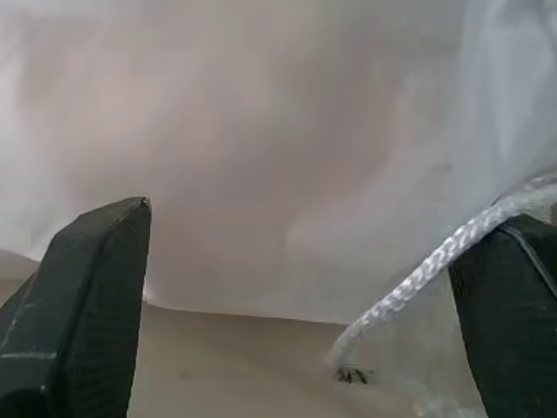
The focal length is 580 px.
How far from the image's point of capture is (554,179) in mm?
86

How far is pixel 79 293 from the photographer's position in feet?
0.22

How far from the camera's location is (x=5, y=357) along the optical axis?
0.200 ft

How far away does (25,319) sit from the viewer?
65mm

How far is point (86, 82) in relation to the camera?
98mm

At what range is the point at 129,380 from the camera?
8.8 centimetres

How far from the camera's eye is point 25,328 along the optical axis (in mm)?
64
